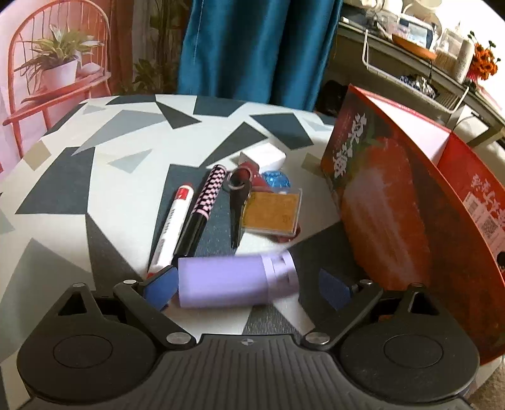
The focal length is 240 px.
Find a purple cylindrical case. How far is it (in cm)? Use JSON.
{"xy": [237, 281], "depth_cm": 14.9}
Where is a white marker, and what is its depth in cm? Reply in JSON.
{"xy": [172, 227], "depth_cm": 19.4}
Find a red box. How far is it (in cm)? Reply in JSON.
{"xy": [395, 221], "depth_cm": 16.0}
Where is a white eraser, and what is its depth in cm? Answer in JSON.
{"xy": [262, 156], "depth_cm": 27.5}
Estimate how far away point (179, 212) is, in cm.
20.7
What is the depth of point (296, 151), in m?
0.346
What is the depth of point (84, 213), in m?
0.200
